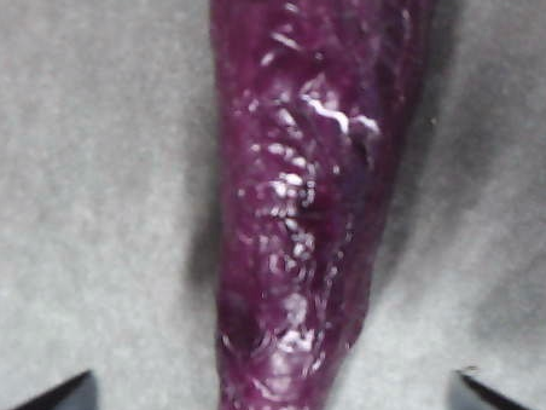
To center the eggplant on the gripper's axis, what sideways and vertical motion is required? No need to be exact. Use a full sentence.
In the wrist camera view, aligning the jaws with the eggplant takes a move of 0 inches to the right and 3 inches up.
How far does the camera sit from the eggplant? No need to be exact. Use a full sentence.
In camera coordinates, the eggplant has a depth of 4 inches.
